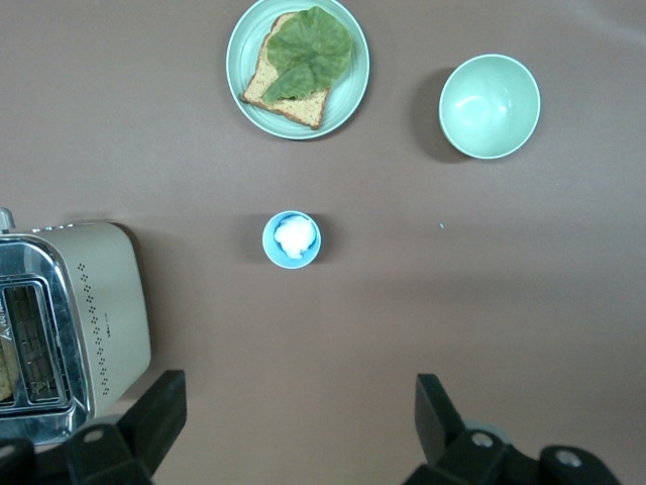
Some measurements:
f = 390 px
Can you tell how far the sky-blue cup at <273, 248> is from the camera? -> approx. 0.556 m
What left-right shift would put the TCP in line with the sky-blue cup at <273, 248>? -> left 0.066 m
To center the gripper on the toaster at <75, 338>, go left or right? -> left
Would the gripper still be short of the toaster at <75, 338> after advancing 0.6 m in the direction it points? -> no
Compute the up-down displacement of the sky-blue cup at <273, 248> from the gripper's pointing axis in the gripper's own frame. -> up 0.026 m
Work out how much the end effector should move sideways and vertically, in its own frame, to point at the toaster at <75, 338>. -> left 0.275 m, down 0.066 m
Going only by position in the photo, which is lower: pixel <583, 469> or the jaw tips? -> pixel <583, 469>
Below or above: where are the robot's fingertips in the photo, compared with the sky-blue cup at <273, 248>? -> below
